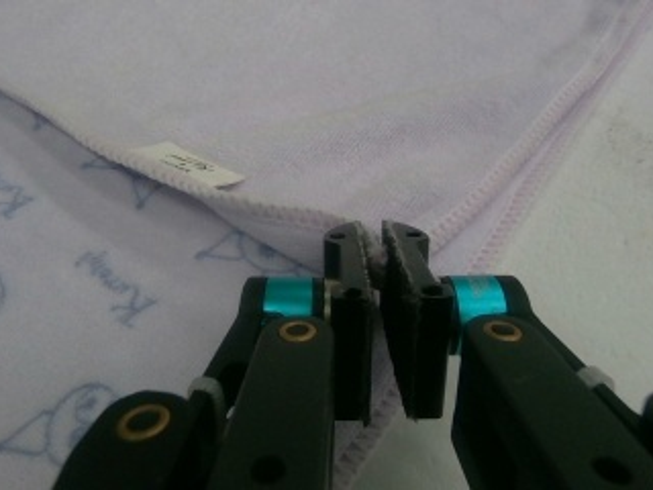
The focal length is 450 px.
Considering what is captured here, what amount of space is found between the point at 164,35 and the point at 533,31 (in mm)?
148

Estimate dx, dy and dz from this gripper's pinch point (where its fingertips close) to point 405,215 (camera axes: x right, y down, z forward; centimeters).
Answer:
(1.1, -1.4, 0.1)

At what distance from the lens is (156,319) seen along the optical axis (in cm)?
11.4

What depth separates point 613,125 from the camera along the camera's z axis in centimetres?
15.0

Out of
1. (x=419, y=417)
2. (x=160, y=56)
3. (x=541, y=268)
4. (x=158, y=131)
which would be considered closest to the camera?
(x=419, y=417)

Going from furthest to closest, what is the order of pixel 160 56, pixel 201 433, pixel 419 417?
pixel 160 56
pixel 419 417
pixel 201 433

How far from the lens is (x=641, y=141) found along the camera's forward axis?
0.479 feet

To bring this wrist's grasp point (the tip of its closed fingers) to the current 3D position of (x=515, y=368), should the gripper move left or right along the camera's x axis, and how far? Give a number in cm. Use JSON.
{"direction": "right", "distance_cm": 1.7}

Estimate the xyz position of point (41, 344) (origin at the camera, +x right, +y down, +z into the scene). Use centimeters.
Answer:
(-7.1, 2.5, 11.0)

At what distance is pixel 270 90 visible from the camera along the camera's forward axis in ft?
0.52

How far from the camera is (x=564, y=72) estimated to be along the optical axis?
0.16m

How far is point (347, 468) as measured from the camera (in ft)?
0.27

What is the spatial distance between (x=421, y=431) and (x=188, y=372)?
49 mm

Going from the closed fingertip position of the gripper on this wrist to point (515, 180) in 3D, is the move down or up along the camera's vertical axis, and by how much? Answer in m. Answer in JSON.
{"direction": "up", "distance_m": 0.026}

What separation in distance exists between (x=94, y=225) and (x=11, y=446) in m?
0.06

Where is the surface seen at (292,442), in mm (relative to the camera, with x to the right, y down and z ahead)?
(-4, 22, 49)

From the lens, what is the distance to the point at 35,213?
131 millimetres

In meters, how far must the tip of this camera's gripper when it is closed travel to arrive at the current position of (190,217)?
0.05

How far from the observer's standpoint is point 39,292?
0.12 m

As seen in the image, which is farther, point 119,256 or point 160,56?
point 160,56

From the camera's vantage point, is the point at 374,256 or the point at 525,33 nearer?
the point at 374,256

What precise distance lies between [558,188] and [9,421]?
159 mm

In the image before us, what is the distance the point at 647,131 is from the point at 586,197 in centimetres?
4.0

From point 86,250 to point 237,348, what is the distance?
0.254ft

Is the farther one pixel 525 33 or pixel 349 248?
pixel 525 33

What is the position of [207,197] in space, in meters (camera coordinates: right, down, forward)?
(-0.029, -0.012, 0.110)

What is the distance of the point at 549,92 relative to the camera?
158mm
